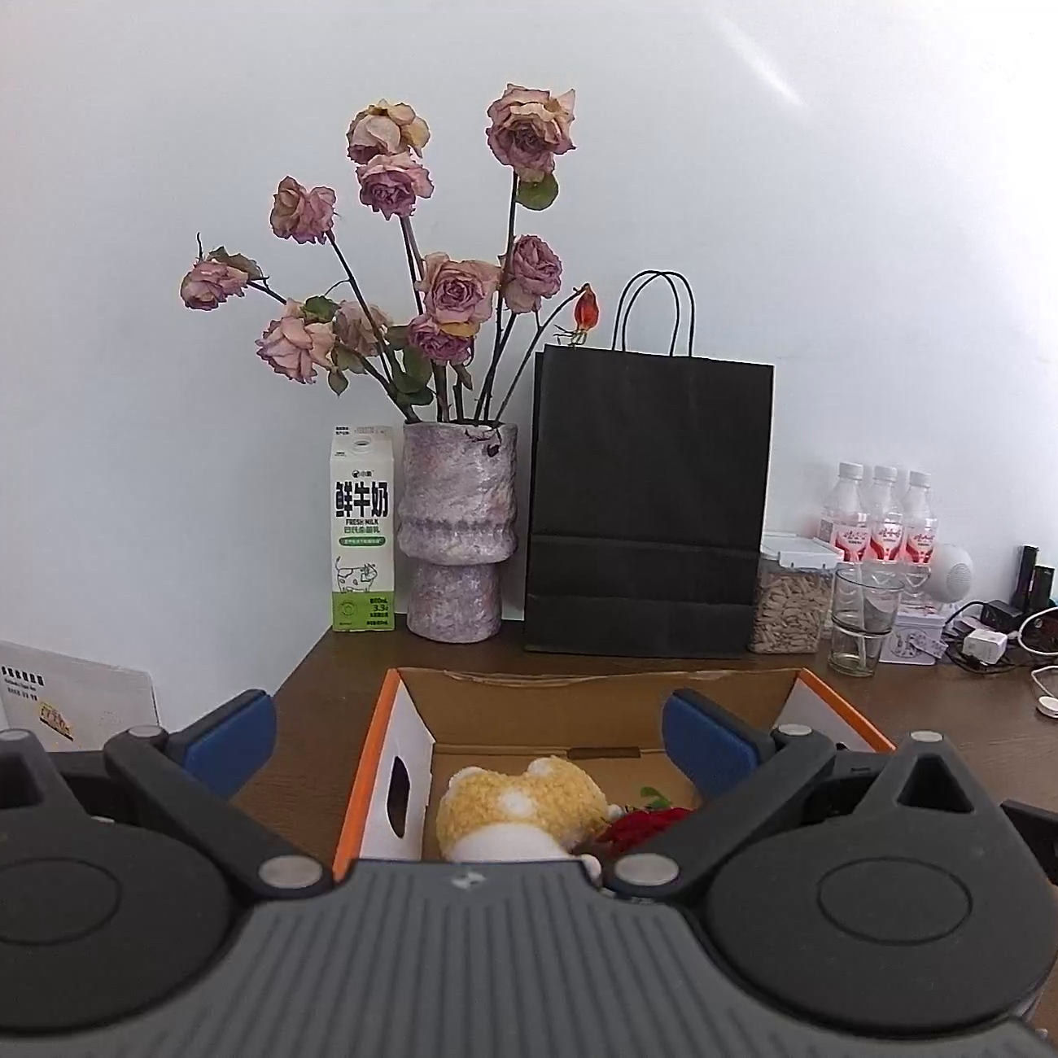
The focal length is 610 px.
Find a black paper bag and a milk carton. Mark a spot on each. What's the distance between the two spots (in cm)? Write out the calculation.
Black paper bag: at (647, 513), depth ≈ 62.2 cm
Milk carton: at (362, 538), depth ≈ 66.8 cm
Difference across the image ≈ 30.7 cm
Depth difference = 66.8 - 62.2 = 4.6 cm
Distance = √(difference across the image² + depth difference²) = √(30.7² + 4.6²) = 31.0 cm
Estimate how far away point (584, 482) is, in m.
0.62
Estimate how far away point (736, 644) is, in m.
0.63
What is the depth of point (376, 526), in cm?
66.9
